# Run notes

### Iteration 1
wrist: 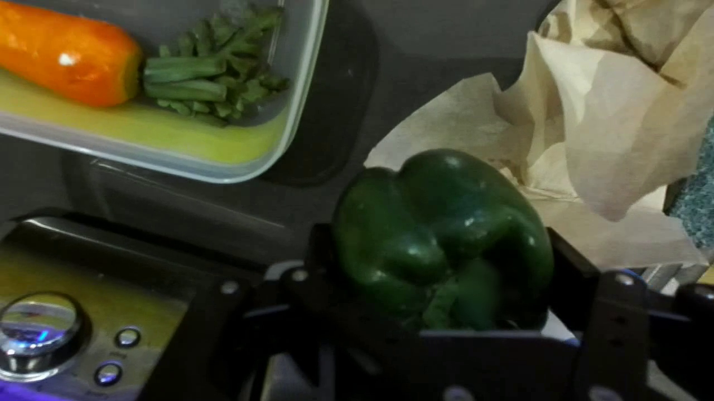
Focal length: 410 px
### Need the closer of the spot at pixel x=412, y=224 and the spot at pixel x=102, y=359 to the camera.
the spot at pixel x=412, y=224

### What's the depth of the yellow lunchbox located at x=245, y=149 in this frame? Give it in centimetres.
20.5 centimetres


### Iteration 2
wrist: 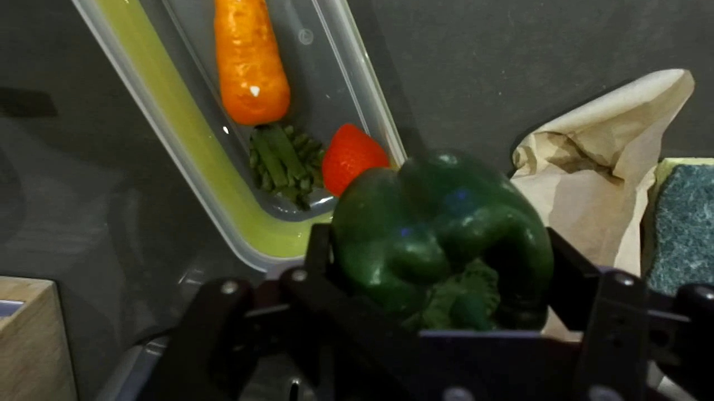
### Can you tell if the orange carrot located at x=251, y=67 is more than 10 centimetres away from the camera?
yes

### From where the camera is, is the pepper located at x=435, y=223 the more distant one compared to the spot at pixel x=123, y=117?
no

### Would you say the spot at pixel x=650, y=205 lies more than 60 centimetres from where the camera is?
no

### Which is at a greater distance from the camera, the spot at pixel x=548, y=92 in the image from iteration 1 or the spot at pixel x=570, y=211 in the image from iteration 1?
the spot at pixel x=570, y=211 in the image from iteration 1

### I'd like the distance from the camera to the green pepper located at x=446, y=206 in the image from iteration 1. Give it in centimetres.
12.7 centimetres

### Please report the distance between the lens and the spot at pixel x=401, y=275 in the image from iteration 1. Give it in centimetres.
12.3 centimetres

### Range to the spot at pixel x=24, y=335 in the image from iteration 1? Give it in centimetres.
17.8 centimetres

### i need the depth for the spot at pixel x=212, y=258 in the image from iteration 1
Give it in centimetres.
27.4 centimetres

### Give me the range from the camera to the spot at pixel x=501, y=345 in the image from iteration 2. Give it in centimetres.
9.3 centimetres

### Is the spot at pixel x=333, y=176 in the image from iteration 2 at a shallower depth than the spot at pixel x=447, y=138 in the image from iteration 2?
yes

